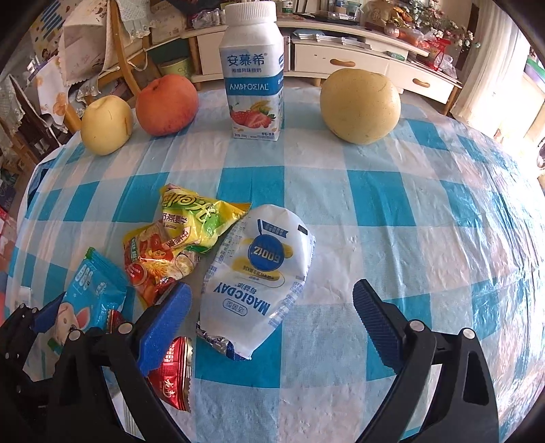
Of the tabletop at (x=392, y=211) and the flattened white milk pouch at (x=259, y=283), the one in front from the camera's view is the flattened white milk pouch.
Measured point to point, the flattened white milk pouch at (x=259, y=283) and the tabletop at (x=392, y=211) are 12 cm apart.
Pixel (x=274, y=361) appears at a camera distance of 11 cm.
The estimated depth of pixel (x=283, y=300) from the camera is 11 cm.
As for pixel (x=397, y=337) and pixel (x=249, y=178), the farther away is pixel (x=249, y=178).
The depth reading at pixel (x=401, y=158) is 18 cm.
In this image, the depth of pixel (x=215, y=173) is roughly 18 cm.
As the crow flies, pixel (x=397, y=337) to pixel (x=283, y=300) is 7 cm.
